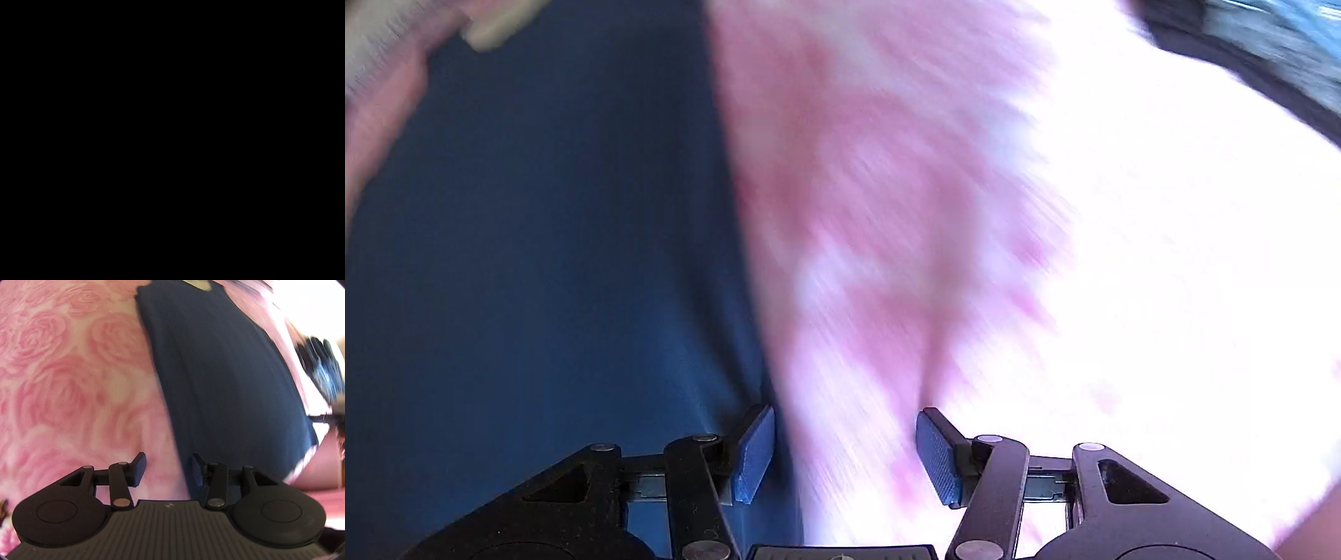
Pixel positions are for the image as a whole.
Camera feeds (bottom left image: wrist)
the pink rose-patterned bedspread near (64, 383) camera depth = 0.149 m
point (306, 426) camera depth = 0.330 m
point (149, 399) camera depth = 0.185 m
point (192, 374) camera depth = 0.204 m
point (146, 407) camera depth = 0.180 m
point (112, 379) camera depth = 0.174 m
